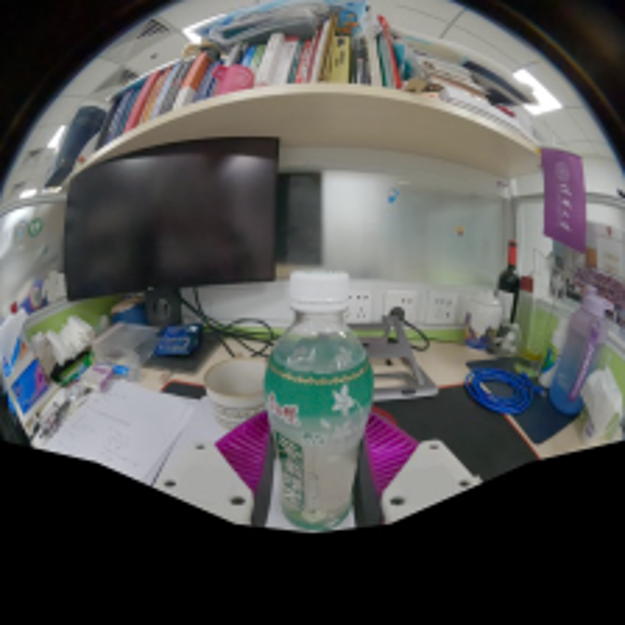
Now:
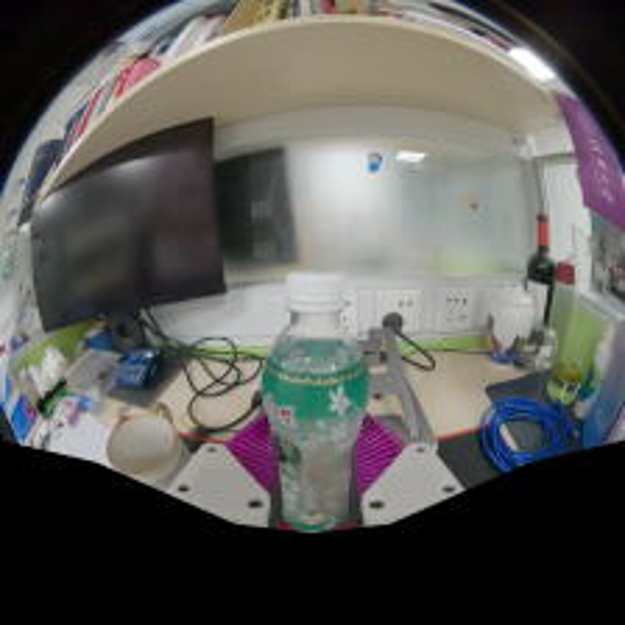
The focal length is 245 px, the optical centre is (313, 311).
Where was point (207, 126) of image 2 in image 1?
[275, 144]
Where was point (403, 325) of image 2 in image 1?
[404, 316]
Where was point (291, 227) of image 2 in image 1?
[326, 236]
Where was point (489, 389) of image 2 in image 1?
[469, 363]
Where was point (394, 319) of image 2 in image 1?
[398, 311]
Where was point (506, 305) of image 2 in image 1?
[481, 305]
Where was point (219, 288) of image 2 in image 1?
[268, 277]
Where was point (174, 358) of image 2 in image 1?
[212, 335]
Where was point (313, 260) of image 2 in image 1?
[337, 264]
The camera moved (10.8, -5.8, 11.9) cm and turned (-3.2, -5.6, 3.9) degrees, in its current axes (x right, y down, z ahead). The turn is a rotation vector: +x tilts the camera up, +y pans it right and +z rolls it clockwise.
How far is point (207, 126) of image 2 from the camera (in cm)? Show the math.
Same point in image 1: (275, 144)
Lens distortion: too large to triangulate
Depth ≈ 28.3 cm
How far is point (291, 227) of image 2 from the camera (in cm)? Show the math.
Same point in image 1: (326, 236)
Lens distortion: small
With the camera's turn undone = (326, 236) rotated by (3.2, 5.6, -3.9) degrees = (345, 218)
Shift in x = 345 - 291 = 54 px
Pixels from centre = 345 - 313 = 32 px
Depth = (focal length · move right - pixels from centre · move ahead) / shift = (245 · 10.8 - 32 · 11.9) / 54 = (2646 - 380.8) / 54 = 2265.2 / 54 = 41.9 cm
